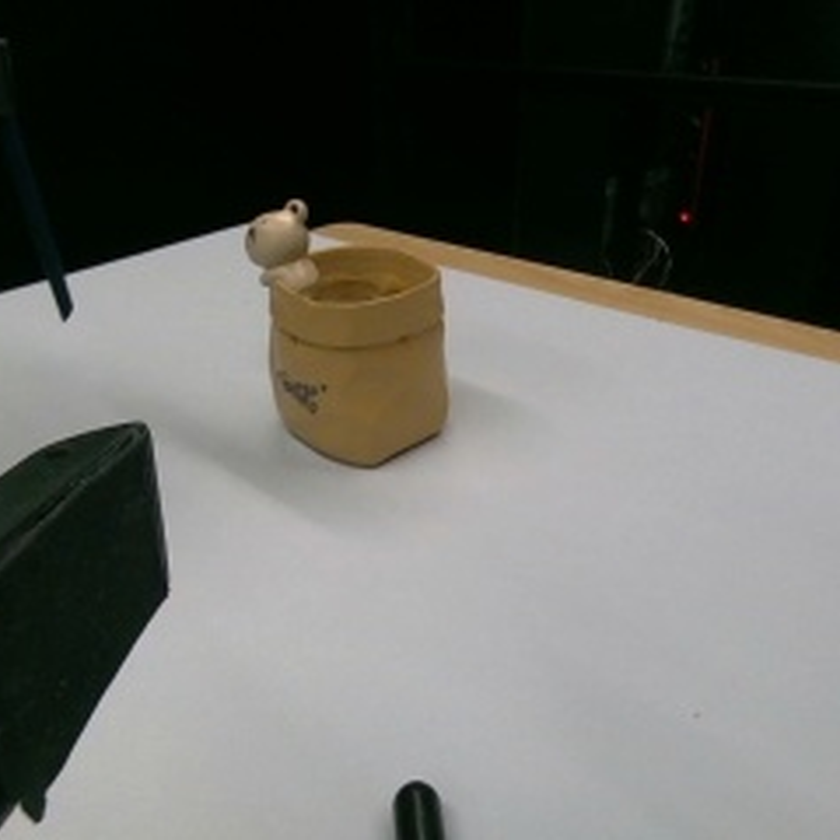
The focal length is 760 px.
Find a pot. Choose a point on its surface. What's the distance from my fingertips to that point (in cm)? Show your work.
Where the fingertips would meet: pixel (524, 464), depth ≈ 11.2 cm
Pot: pixel (358, 358), depth ≈ 30.7 cm
Forward = object depth − fingertip depth = 30.7 − 11.2 = 19.5 cm
Right of the fingertips ≈ -5.1 cm
Down from the fingertips ≈ -3.1 cm
Straight-line distance = √(forward² + right² + down²) = √(19.5² + (-5.1)² + (-3.1)²) = 20.4 cm
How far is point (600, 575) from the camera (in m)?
0.269
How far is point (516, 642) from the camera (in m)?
0.242
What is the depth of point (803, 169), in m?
1.585
